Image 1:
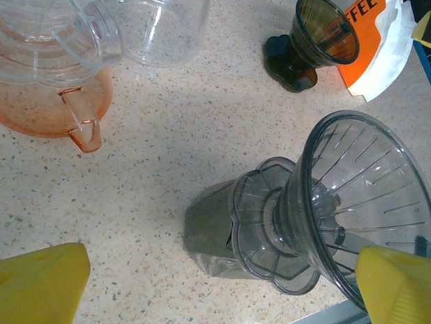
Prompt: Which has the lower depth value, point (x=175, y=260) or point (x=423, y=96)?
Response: Point (x=175, y=260).

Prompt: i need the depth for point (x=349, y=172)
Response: About 17.7 centimeters.

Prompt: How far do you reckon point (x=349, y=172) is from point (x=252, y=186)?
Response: About 6.5 centimeters.

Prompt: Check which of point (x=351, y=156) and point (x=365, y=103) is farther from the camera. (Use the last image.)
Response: Point (x=365, y=103).

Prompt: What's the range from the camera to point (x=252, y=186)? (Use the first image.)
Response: About 19.3 centimeters.

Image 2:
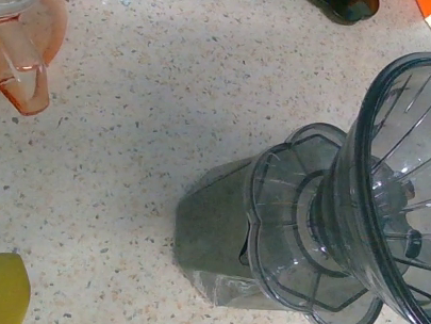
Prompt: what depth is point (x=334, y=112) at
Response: About 35.2 centimeters.

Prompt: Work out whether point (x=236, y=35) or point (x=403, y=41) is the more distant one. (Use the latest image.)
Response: Point (x=403, y=41).

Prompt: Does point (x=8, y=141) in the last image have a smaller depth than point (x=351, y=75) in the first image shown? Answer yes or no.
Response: Yes.

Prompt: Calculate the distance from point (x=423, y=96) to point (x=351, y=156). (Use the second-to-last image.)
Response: About 56.3 centimeters.

